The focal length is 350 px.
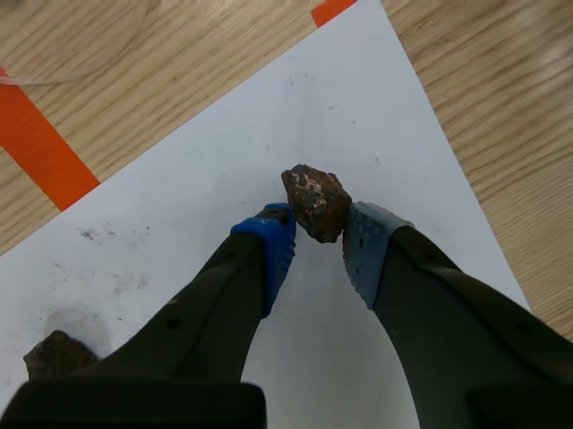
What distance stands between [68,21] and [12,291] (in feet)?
0.355

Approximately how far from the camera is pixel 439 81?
0.125 m

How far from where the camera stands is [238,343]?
0.340 ft

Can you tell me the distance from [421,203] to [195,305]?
9.7 cm

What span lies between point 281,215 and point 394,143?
0.165ft

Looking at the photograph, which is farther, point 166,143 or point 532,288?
point 532,288

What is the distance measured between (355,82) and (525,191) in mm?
82

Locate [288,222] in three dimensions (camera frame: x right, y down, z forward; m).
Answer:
(0.000, 0.000, 0.136)

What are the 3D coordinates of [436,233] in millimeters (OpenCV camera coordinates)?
(60, 5, 144)

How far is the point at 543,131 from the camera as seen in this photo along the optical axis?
0.435 ft

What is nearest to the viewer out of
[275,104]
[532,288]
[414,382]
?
[414,382]

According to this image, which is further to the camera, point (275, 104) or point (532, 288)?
point (532, 288)

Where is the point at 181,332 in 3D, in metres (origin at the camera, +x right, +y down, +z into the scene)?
(-0.023, 0.024, 0.075)

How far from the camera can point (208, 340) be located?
79mm

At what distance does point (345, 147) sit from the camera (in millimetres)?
131

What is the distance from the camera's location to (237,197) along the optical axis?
0.136 meters

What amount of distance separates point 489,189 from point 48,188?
0.170 m

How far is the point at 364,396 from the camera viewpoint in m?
0.169

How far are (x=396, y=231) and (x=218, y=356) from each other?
65 mm

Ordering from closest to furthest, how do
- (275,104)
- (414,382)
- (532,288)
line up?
(414,382), (275,104), (532,288)

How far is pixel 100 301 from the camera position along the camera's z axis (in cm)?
14.7

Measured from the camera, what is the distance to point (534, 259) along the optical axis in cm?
15.0

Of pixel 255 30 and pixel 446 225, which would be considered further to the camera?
pixel 446 225
